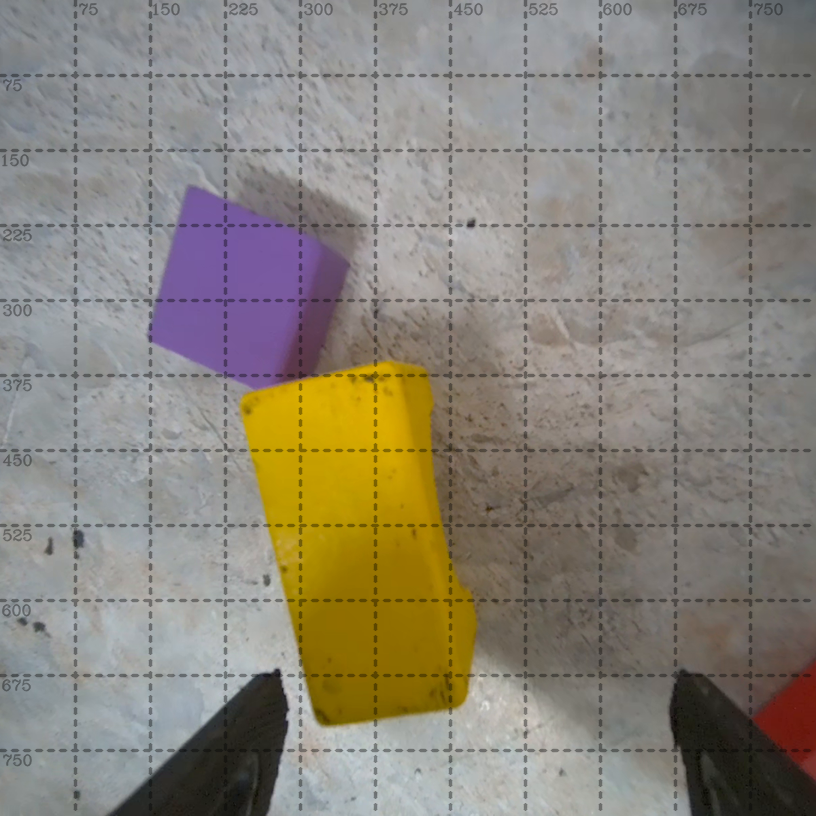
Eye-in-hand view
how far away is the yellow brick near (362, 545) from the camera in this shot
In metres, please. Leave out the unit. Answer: 0.078
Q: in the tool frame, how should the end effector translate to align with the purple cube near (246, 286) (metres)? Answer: 0.043 left and 0.072 up
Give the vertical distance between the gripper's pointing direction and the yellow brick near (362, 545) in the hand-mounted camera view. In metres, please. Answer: 0.037 up
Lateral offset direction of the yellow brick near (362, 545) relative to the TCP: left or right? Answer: left
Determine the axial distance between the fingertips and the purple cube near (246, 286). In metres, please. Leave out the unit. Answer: 0.030
